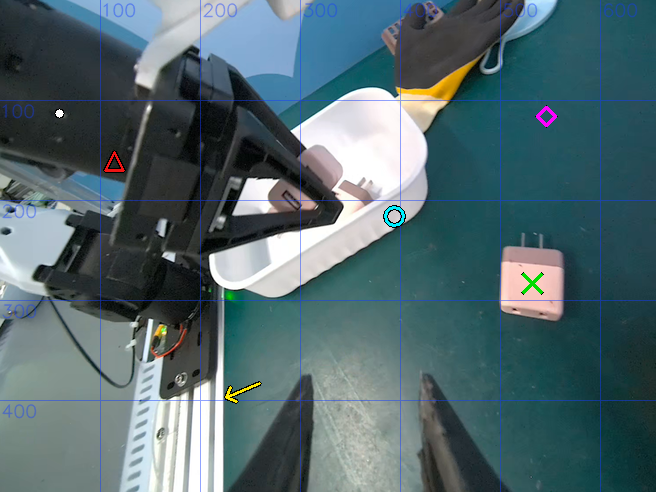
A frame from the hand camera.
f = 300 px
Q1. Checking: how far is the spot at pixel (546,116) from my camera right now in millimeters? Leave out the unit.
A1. 286

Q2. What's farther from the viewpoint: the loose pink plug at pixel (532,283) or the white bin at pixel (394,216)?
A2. white bin

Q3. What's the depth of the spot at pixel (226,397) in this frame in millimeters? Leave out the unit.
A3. 329

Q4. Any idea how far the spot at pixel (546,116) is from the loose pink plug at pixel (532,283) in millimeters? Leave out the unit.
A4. 189

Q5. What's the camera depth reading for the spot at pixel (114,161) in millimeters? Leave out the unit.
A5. 124

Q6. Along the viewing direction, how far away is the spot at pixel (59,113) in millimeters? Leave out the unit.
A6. 110

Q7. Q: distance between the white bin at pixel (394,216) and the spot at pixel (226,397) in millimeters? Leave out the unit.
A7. 245

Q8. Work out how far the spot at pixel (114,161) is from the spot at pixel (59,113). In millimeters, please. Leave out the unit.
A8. 20

